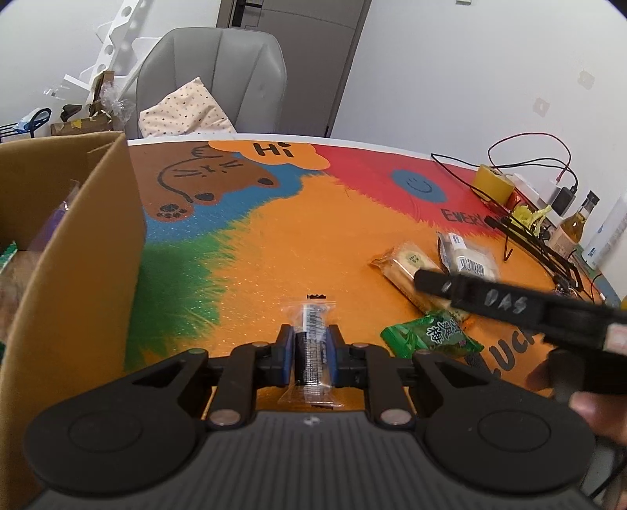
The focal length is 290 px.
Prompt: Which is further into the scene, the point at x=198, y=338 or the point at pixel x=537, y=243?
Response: It's the point at pixel x=537, y=243.

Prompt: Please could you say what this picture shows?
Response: It shows a black gripper closing around a small wrapped item on a colourfully painted table, with other packets and an open box around it.

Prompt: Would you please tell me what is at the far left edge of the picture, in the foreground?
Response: An open cardboard box

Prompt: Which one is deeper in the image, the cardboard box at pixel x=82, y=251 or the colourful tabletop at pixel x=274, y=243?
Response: The colourful tabletop, it's more distant.

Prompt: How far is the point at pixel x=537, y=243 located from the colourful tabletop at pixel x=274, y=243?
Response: Estimated: 43.2 cm.

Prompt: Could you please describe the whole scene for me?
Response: A black gripper reaches over a brightly painted table, with a clear-wrapped dark item between its jaws and a few other packets lying nearby. An open cardboard box is on the left, while cables and a bottle sit on the right. Behind the table are a grey chair, a door and pale walls.

